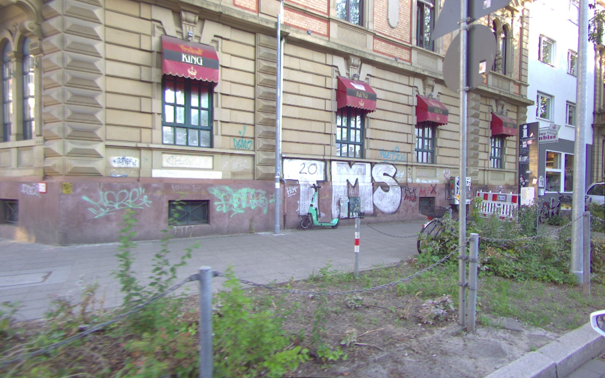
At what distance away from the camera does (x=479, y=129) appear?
43.4 ft

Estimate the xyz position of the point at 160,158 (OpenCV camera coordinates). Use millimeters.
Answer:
(-3209, -697, 6907)

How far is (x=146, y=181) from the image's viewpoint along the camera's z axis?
6619mm

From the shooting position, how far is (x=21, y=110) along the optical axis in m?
6.77

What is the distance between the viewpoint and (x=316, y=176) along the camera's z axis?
9045 mm

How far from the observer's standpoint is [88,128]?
604 centimetres

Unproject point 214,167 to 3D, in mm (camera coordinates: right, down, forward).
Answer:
(-2179, -546, 7443)

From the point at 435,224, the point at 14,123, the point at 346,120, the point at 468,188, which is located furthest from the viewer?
the point at 468,188

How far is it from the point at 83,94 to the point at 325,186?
601cm

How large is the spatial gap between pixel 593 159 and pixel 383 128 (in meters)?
17.9

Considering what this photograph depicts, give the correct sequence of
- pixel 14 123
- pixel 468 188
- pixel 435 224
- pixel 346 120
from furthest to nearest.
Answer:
pixel 468 188 → pixel 346 120 → pixel 14 123 → pixel 435 224

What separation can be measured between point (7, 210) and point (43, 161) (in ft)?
7.35

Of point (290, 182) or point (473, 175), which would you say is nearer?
point (290, 182)

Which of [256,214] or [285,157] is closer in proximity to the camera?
[256,214]

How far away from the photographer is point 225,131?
7.61 metres

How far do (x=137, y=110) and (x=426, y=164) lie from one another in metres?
9.46

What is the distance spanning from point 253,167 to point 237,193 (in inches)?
31.2

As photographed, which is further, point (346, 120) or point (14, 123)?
point (346, 120)

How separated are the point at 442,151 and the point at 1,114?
1324cm

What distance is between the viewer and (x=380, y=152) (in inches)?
406

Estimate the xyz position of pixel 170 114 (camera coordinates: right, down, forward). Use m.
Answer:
(-3.04, -1.68, 7.06)

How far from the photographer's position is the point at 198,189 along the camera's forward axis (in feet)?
23.5

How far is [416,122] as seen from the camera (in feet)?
40.0
